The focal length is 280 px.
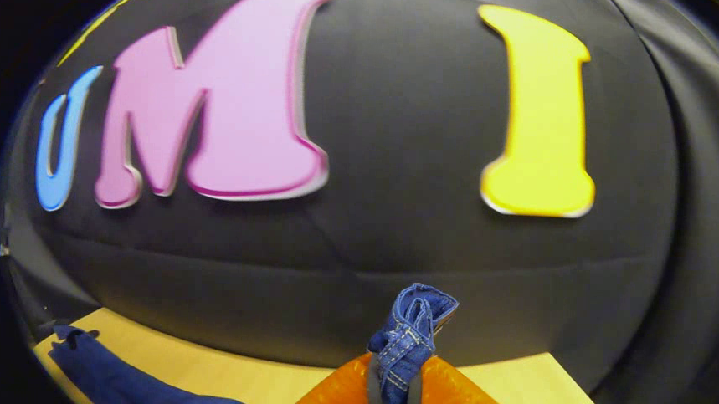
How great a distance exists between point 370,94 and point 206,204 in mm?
218

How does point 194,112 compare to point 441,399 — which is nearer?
point 441,399

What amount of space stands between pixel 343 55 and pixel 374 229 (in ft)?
0.65

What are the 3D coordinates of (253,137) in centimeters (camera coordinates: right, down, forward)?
(-10.5, -7.3, 24.3)

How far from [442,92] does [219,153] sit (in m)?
0.23

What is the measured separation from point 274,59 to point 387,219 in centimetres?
21.9

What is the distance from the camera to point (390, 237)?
0.883 feet

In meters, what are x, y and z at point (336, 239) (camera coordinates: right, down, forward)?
(-0.024, 0.044, 0.273)

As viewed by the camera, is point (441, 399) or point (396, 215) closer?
point (441, 399)

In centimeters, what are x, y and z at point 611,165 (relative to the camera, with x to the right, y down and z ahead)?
(31.8, -6.8, 22.8)

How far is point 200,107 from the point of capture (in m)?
0.23

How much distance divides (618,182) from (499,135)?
208mm

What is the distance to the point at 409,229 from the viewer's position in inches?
10.46

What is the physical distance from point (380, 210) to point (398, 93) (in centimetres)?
13.0

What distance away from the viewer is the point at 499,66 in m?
0.21

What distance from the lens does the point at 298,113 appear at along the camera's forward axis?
0.777 feet

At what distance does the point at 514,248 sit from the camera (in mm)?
266

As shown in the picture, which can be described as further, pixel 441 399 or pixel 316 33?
pixel 316 33

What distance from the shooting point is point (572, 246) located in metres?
0.26

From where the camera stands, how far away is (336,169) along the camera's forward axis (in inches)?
9.89

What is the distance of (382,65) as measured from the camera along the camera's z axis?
0.22 meters
